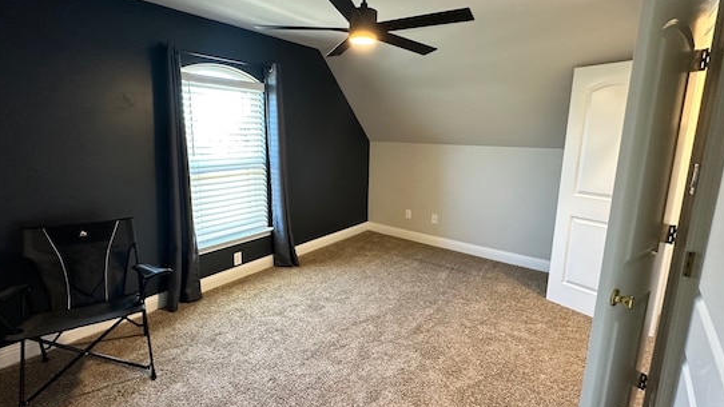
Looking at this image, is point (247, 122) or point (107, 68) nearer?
point (107, 68)

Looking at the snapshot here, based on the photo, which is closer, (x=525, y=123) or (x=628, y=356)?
(x=628, y=356)

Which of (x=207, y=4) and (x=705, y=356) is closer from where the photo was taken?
(x=705, y=356)

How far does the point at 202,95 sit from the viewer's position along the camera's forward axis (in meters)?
3.03

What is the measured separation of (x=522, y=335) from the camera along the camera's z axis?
2755 millimetres

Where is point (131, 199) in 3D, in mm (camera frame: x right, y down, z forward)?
(-1766, -33, 2707)

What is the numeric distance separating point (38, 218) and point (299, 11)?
228 cm

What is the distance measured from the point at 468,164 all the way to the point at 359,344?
104 inches

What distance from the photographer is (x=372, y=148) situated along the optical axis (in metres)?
5.12

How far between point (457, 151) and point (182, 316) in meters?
3.39

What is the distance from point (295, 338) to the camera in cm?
263

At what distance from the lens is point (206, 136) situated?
3124mm

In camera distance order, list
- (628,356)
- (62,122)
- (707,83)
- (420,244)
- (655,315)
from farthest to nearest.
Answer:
(420,244), (655,315), (62,122), (628,356), (707,83)

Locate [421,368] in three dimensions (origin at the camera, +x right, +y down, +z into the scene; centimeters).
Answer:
(37, 104, 235)

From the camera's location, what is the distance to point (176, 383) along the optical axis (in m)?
2.13

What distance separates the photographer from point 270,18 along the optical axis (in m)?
2.87

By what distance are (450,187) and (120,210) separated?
349 centimetres

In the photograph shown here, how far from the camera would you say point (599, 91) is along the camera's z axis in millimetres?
2805

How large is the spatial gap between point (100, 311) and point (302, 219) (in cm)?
234

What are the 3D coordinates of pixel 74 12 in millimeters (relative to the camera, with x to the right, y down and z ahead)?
(-1869, -1240, 2246)

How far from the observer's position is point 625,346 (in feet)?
4.90

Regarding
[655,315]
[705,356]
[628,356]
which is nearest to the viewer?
[705,356]

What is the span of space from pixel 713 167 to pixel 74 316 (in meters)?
2.93
